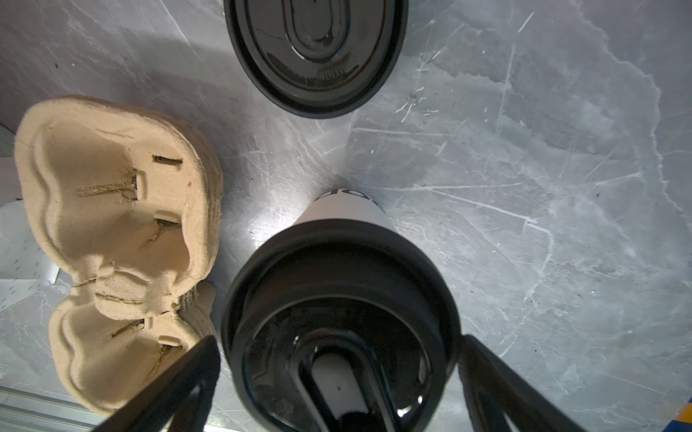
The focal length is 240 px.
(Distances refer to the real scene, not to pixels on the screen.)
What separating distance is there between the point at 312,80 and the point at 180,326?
0.162 meters

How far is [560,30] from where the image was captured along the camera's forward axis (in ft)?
0.496

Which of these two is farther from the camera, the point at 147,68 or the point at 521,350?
the point at 521,350

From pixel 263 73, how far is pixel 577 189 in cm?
22.8

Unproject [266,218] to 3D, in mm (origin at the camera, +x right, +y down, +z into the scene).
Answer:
(-58, 7, 197)

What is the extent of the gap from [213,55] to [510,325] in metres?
0.312

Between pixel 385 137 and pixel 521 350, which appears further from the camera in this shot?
pixel 521 350

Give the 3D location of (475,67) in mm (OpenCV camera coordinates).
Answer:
(90, -87, 159)

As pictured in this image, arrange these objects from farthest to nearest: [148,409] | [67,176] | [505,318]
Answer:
[505,318]
[67,176]
[148,409]

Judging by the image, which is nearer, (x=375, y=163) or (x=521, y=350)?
(x=375, y=163)

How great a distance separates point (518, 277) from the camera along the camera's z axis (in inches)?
7.93

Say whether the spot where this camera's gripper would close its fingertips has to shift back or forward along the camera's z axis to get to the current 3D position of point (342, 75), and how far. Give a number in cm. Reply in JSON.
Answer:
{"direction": "forward", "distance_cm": 2.4}

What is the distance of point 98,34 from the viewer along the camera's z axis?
0.538 feet

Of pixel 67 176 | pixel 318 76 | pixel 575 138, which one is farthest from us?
pixel 575 138

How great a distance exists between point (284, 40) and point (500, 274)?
22.1 centimetres

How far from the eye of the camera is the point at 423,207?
0.616 ft

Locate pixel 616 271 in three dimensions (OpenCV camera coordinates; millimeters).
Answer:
(225, 47, 195)

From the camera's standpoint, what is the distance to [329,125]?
0.174 m

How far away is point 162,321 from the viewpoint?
209 millimetres

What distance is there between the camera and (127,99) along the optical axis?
17.6cm

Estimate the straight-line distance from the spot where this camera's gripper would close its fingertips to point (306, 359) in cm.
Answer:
2.0

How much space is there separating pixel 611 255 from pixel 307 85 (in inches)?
10.19

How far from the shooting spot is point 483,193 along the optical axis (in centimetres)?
18.2

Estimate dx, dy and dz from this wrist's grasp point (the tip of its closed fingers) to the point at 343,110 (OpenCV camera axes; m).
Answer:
(0.004, -0.102, 0.040)

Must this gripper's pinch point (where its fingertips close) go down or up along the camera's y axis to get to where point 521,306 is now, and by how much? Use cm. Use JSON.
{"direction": "down", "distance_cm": 2.8}

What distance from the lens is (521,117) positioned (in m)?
0.166

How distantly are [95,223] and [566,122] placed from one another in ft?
1.064
